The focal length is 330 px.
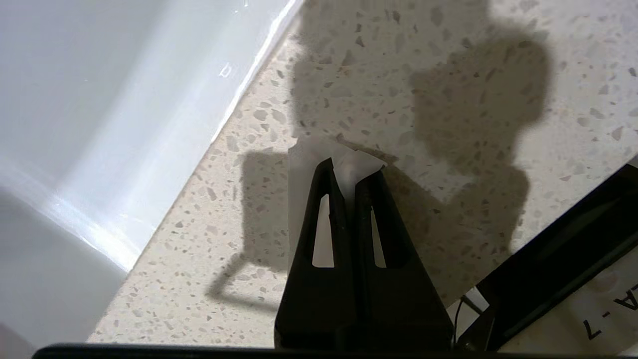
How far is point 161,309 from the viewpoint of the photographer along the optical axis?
0.172 metres

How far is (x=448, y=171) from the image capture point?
135 millimetres

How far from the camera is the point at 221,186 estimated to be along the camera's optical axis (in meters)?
0.146

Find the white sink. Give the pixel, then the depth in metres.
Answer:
[99,99], 0.286 metres

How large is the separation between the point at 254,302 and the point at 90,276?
0.715 ft

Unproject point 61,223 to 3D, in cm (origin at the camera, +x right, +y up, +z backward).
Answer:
(-24.9, -3.8, -30.9)

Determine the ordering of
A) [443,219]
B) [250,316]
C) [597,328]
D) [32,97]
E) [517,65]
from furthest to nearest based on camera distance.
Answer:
[32,97] > [597,328] > [250,316] > [443,219] > [517,65]

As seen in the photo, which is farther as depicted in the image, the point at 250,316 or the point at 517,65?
the point at 250,316

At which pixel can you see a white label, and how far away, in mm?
(606, 316), 229 mm

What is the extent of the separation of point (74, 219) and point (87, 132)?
0.088 metres

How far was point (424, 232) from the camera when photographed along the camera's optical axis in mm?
145

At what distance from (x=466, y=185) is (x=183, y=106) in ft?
0.794

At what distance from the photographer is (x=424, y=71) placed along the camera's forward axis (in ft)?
0.407

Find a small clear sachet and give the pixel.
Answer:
(358, 166)

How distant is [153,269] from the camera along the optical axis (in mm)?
164

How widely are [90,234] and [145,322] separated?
7.65 inches

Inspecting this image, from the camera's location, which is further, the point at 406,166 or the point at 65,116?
the point at 65,116

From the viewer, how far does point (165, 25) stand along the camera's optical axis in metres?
0.262

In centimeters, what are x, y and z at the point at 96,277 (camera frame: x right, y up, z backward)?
(-20.4, -8.6, -29.5)

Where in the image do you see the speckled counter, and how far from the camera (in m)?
[448,60], 0.122 m

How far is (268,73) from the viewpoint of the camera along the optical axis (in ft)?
0.423
